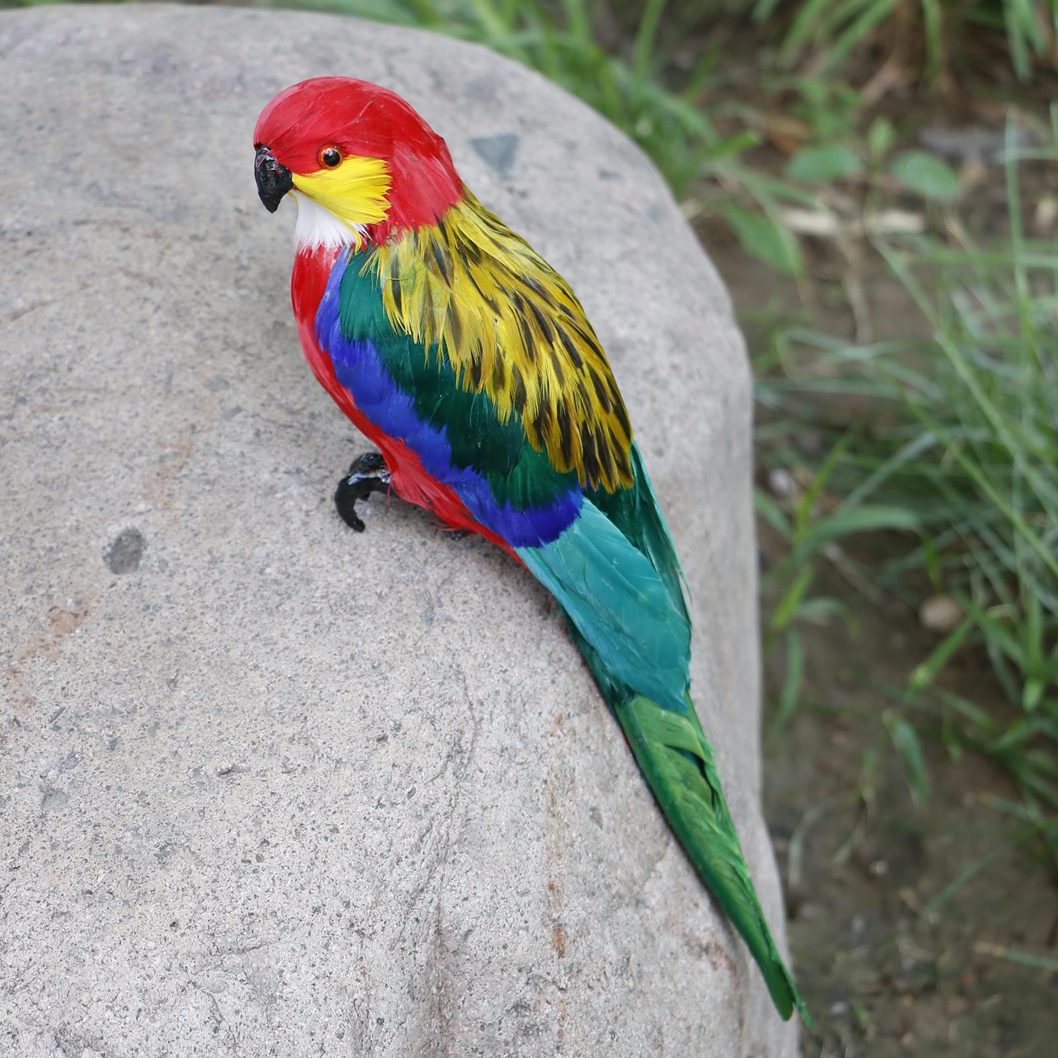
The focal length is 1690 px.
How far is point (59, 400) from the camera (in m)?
0.516
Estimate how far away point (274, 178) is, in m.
0.453
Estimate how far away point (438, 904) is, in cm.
46.9
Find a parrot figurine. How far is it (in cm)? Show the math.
Pixel: (495, 426)
Opposite edges: (299, 84), (807, 1017)
Span in pixels = sqrt((807 - 299)^2 + (1017 - 84)^2) = 1062 px
Real span ≈ 30.0 cm
Depth = focal length * real span / span in pixels = 1690 * 30.0 / 1062 = 47.7 cm
